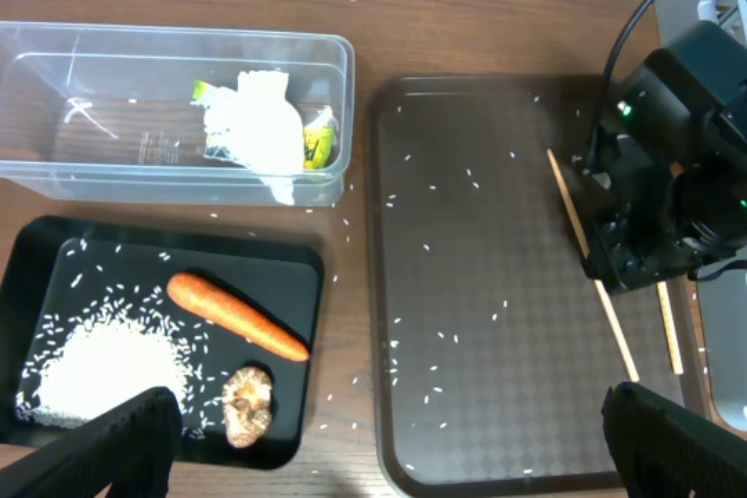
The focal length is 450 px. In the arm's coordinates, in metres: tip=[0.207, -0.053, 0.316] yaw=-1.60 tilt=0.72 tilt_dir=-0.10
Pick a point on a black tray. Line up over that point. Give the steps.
Black tray: at (465, 130)
Spot straight below the gripper: (368, 380)
Gap right in the picture ≈ 0.095 m
Gap up in the picture ≈ 0.254 m
Picture right, in the arm's axes = (cos(yaw), sin(yaw)) = (cos(-1.60), sin(-1.60)) = (-0.029, -1.000)
Picture up, in the arm's axes = (-sin(yaw), cos(yaw)) = (1.000, -0.029)
Move = gap right × picture right + gap up × picture up = 0.095 × (-0.029, -1.000) + 0.254 × (1.000, -0.029) = (0.251, -0.102) m
Target = tip + move = (0.207, -0.053) + (0.251, -0.102) = (0.458, -0.155) m
Distance to move = √(0.251² + (-0.102)²) = 0.271 m
Lined up before the move (within 0.02 m)? 0.271 ≥ 0.02, so no
